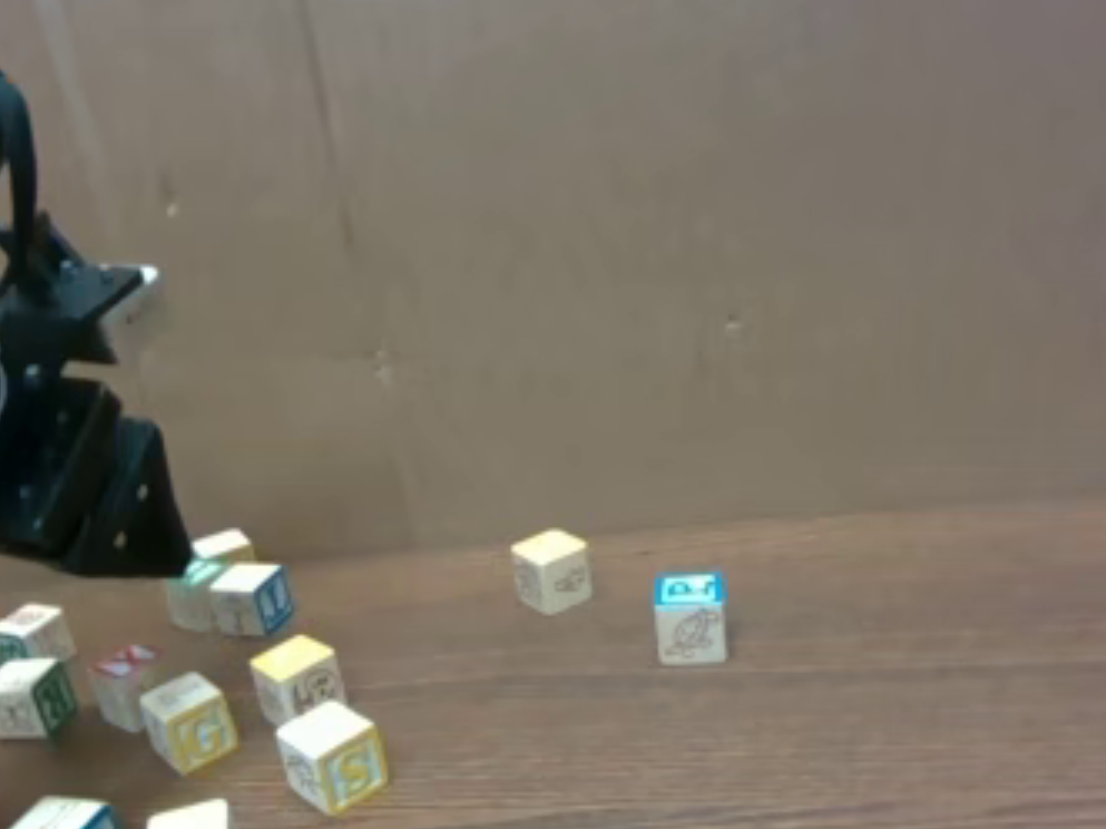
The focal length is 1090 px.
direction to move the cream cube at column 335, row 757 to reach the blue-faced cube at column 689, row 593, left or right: right
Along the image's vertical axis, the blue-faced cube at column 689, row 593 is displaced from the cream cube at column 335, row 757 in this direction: up.
